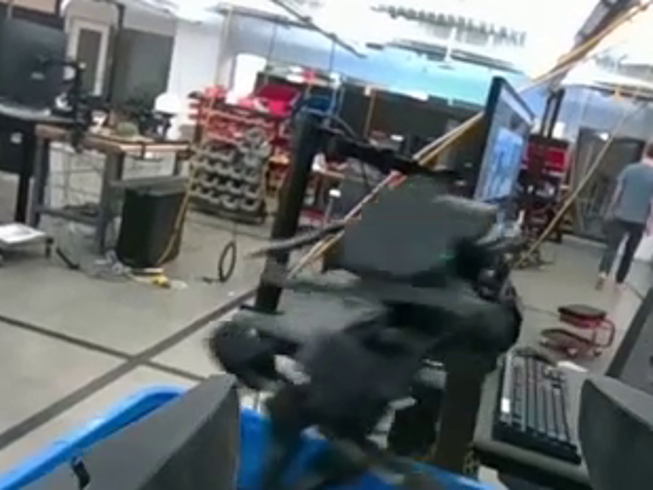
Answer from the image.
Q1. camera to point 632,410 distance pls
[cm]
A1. 8.8 cm

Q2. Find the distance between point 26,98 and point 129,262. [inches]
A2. 53.5 in

